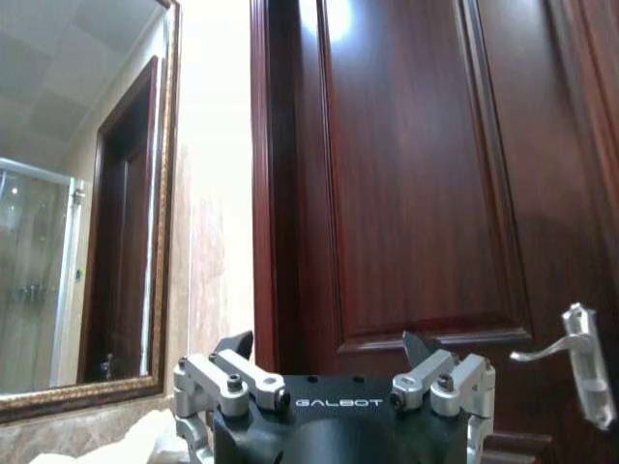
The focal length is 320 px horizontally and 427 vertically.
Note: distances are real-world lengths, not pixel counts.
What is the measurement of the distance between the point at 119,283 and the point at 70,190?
3.039 ft

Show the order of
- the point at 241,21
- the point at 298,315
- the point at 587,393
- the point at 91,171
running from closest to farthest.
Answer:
the point at 587,393, the point at 298,315, the point at 241,21, the point at 91,171

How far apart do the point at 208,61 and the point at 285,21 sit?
387 mm

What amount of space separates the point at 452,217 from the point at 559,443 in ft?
1.14

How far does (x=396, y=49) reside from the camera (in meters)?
0.83

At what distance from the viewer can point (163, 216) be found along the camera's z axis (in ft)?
3.49

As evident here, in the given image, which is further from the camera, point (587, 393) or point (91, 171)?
point (91, 171)

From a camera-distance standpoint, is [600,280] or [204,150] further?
[204,150]

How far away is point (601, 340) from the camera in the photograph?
48.8cm

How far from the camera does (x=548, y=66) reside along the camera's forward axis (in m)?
0.60

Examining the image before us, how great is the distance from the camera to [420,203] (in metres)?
0.73

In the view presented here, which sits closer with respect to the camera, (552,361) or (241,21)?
(552,361)

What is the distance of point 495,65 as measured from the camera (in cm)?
66.1

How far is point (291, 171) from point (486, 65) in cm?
54.6

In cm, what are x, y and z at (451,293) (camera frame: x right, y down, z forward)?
(29.0, 9.2, 65.6)

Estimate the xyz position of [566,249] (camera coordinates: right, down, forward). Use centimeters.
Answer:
(44.1, 2.0, 54.1)

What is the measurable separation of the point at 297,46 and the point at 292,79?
0.10 m

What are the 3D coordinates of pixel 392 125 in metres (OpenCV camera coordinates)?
(0.203, -0.212, 0.803)

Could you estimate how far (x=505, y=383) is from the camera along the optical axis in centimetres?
57.1

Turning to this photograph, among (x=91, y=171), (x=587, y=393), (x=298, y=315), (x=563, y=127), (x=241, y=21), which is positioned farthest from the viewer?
(x=91, y=171)

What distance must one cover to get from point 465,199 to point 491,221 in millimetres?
63

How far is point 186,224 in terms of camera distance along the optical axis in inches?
46.25

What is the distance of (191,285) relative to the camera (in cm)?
112.7
